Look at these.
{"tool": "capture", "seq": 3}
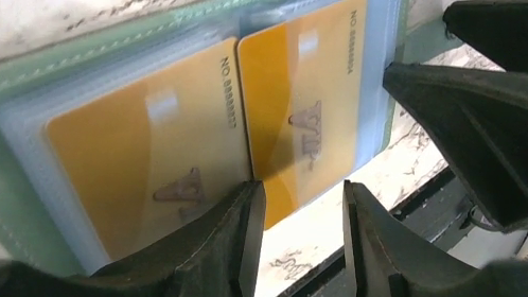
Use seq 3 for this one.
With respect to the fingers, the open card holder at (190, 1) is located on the left.
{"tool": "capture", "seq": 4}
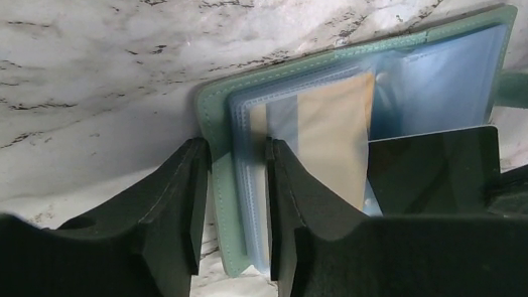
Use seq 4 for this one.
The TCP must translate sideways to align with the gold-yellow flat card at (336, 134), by 41 millimeters to the right.
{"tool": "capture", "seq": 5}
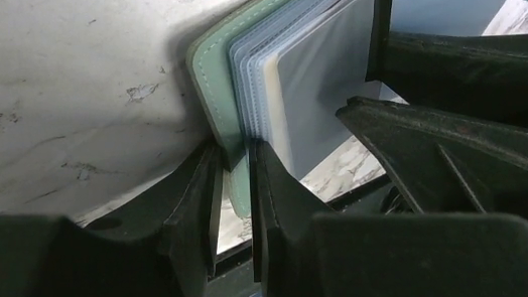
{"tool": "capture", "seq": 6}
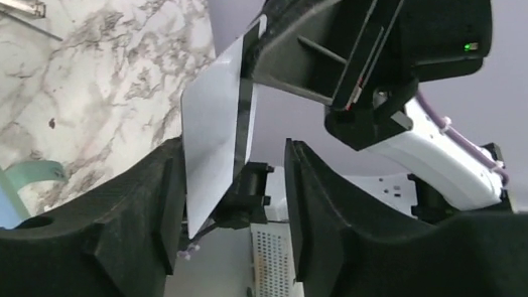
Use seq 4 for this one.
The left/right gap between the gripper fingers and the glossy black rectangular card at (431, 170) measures 85 millimeters to the right.
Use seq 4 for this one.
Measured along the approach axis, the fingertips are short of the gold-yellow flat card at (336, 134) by 12 millimeters.
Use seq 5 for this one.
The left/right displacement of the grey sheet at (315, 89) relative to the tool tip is 30 millimeters to the right.
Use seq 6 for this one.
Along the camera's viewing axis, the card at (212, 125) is 145 millimeters out.
